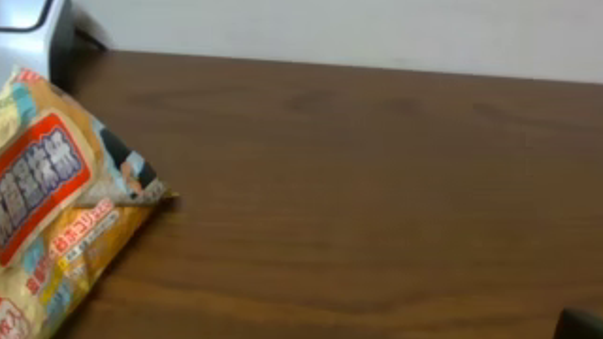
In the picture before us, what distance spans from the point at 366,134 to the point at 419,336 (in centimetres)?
20.9

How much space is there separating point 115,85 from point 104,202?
246 millimetres

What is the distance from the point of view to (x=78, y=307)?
0.316 meters

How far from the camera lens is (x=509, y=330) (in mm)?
336

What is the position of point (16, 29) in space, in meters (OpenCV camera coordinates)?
(-0.231, -0.114, 0.469)

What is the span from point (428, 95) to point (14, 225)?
40.5 cm

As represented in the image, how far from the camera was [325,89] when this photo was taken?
0.568 metres

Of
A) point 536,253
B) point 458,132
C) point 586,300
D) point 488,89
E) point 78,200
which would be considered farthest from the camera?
point 488,89

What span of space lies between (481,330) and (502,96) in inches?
12.11

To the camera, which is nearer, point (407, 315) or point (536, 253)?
point (407, 315)

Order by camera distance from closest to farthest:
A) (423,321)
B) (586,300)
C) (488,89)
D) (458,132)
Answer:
(423,321) → (586,300) → (458,132) → (488,89)

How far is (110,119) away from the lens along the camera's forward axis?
0.488 meters

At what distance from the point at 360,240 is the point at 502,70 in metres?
0.326

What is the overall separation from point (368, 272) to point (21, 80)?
0.730 ft

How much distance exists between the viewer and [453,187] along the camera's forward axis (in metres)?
0.448

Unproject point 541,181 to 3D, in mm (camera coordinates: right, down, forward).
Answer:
(172, 8, 466)

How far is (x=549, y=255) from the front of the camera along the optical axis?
394 millimetres

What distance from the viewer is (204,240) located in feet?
1.223

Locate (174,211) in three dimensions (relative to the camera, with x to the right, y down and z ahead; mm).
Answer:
(-83, 28, 394)

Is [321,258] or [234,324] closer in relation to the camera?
[234,324]

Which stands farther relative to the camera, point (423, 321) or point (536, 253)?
point (536, 253)

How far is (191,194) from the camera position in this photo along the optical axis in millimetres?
412

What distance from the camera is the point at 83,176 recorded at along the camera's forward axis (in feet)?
1.037
